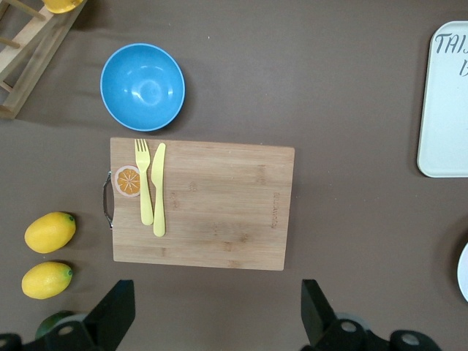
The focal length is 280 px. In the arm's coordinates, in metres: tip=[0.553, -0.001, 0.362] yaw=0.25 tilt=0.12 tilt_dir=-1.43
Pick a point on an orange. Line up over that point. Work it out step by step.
Orange: pixel (127, 175)
Where the gripper would land: (233, 172)
Gap right in the picture ≈ -0.190 m
Gap up in the picture ≈ -0.003 m
Picture right, in the arm's axes = (cos(yaw), sin(yaw)) = (cos(0.25), sin(0.25)) = (0.969, 0.247)
Picture up, in the arm's axes = (-sin(yaw), cos(yaw)) = (-0.247, 0.969)
Move = gap right × picture right + gap up × picture up = -0.190 × (0.969, 0.247) + (-0.003) × (-0.247, 0.969) = (-0.183, -0.050) m
New position = tip + move = (0.553, -0.001) + (-0.183, -0.050) = (0.370, -0.051) m
Distance to move = √((-0.183)² + (-0.050)²) = 0.190 m
Already lined up (within 0.02 m)? 0.190 ≥ 0.02, so no
